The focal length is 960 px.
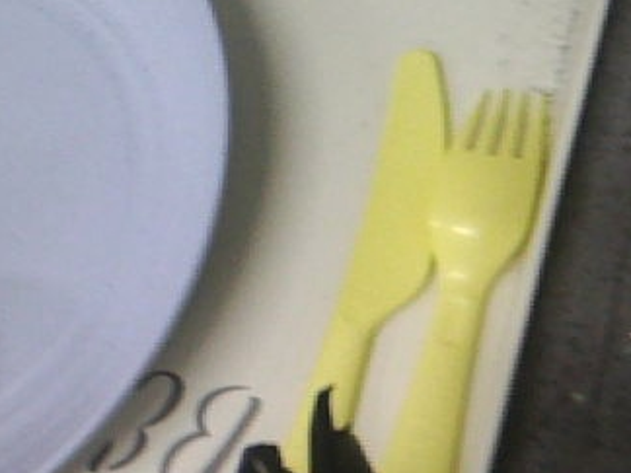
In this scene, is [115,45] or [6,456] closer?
[6,456]

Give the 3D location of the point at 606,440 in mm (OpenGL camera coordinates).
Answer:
(67, -47, -224)

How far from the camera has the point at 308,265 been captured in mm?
252

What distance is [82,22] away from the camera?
0.970ft

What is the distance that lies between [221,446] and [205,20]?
0.119 meters

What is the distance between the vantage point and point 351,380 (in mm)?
236

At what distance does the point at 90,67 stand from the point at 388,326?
0.407ft

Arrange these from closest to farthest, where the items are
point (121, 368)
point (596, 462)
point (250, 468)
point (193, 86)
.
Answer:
point (250, 468) < point (596, 462) < point (121, 368) < point (193, 86)

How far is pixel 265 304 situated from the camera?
0.252 m

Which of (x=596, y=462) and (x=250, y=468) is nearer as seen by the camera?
(x=250, y=468)

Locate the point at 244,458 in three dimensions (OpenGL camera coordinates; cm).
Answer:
(-0.8, -2.5, -10.7)

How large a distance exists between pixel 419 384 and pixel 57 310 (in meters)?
0.104

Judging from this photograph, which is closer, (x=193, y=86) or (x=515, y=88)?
(x=515, y=88)

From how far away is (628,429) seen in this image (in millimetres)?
224

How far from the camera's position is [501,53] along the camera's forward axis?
25.8 cm

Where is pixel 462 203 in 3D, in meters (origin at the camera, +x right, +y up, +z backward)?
(0.037, 0.008, -0.241)

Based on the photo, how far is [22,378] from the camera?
26.1 cm

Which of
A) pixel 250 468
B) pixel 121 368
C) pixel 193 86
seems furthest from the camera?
pixel 193 86

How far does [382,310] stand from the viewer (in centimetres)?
24.0

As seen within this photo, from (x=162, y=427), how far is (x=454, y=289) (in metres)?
0.083

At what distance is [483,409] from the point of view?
224mm

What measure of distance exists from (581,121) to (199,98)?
105 mm

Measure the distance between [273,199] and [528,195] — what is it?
2.68 inches
